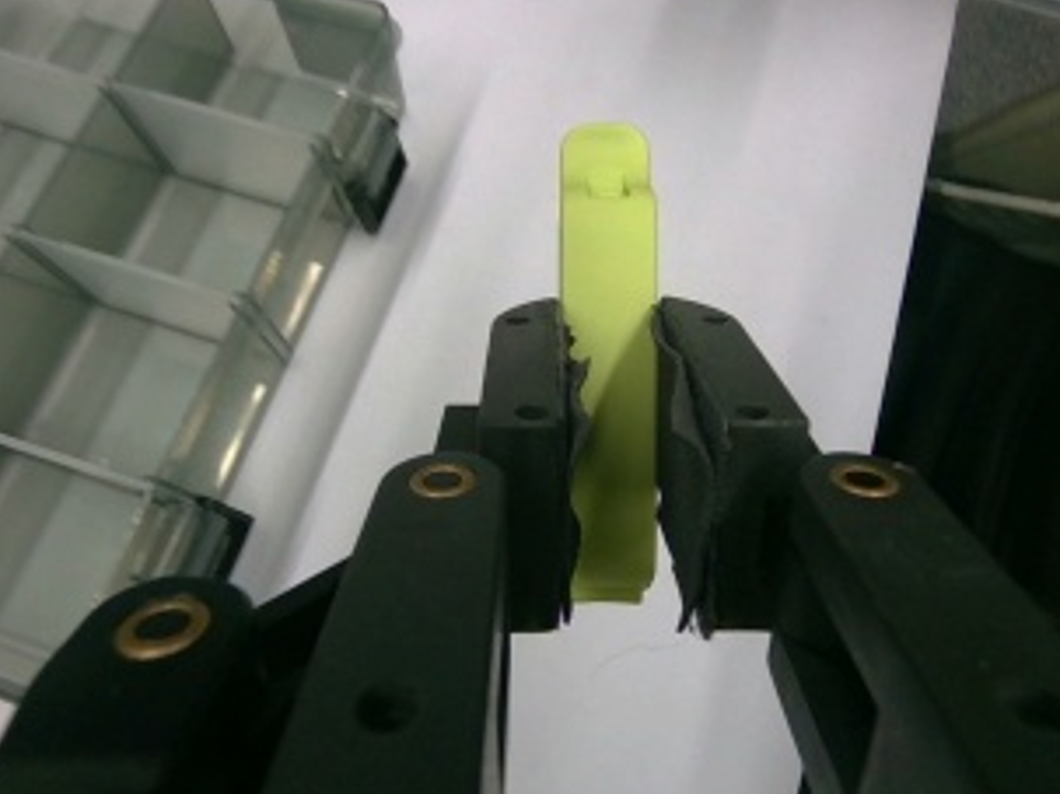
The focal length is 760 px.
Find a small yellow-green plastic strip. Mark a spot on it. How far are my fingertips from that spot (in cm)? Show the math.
Where the fingertips would meet: at (590, 362), depth ≈ 10.8 cm
Small yellow-green plastic strip: at (610, 215), depth ≈ 9.5 cm
Forward = object depth − fingertip depth = 9.5 − 10.8 = -1.3 cm
Right of the fingertips ≈ 0.2 cm
Down from the fingertips ≈ -1.8 cm
Total distance = √(forward² + right² + down²) = √((-1.3)² + 0.2² + (-1.8)²) = 2.2 cm
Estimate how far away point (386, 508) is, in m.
0.071
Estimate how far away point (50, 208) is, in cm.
20.0
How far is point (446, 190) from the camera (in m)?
0.245
